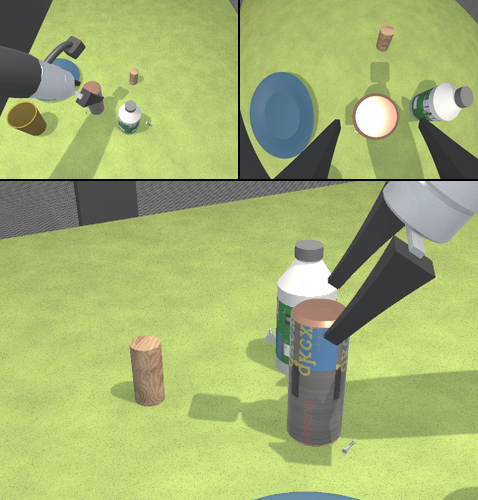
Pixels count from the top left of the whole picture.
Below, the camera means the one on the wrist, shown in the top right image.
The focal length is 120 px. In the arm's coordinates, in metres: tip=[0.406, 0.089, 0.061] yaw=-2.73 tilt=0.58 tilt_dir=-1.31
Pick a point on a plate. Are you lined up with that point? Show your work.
Plate: pixel (281, 115)
Spot straight below the gripper: (380, 124)
Error right in the image ≈ -0.211 m
Error up in the image ≈ -0.004 m
Image right, in the arm's axes = (cos(yaw), sin(yaw)) = (cos(-2.73), sin(-2.73)) = (-0.916, -0.400)
Image up, in the arm's axes = (-sin(yaw), cos(yaw)) = (0.400, -0.916)
Move = error right × image right + error up × image up = -0.211 × (-0.916, -0.400) + (-0.004) × (0.400, -0.916) = (0.192, 0.088) m
New position = tip + move = (0.406, 0.089) + (0.192, 0.088) = (0.598, 0.177) m
Length of the move = √(0.192² + 0.088²) = 0.211 m
Lined up (within 0.02 m)? 0.211 ≥ 0.02, so no
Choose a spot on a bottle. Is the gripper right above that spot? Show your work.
Bottle: pixel (441, 102)
Spot straight below the gripper: (380, 124)
Error right in the image ≈ 0.096 m
Error up in the image ≈ 0.023 m
Image right, in the arm's axes = (cos(yaw), sin(yaw)) = (cos(-2.73), sin(-2.73)) = (-0.916, -0.400)
Image up, in the arm's axes = (-sin(yaw), cos(yaw)) = (0.400, -0.916)
Move = error right × image right + error up × image up = 0.096 × (-0.916, -0.400) + 0.023 × (0.400, -0.916) = (-0.079, -0.059) m
New position = tip + move = (0.406, 0.089) + (-0.079, -0.059) = (0.327, 0.030) m
Length of the move = √((-0.079)² + (-0.059)²) = 0.099 m
Lined up (within 0.02 m)? 0.099 ≥ 0.02, so no
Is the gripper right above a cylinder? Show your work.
Cylinder: pixel (385, 37)
Spot straight below the gripper: (380, 124)
Error right in the image ≈ 0.027 m
Error up in the image ≈ 0.168 m
Image right, in the arm's axes = (cos(yaw), sin(yaw)) = (cos(-2.73), sin(-2.73)) = (-0.916, -0.400)
Image up, in the arm's axes = (-sin(yaw), cos(yaw)) = (0.400, -0.916)
Move = error right × image right + error up × image up = 0.027 × (-0.916, -0.400) + 0.168 × (0.400, -0.916) = (0.042, -0.165) m
New position = tip + move = (0.406, 0.089) + (0.042, -0.165) = (0.448, -0.076) m
Length of the move = √(0.042² + (-0.165)²) = 0.170 m
Lined up (within 0.02 m)? 0.170 ≥ 0.02, so no
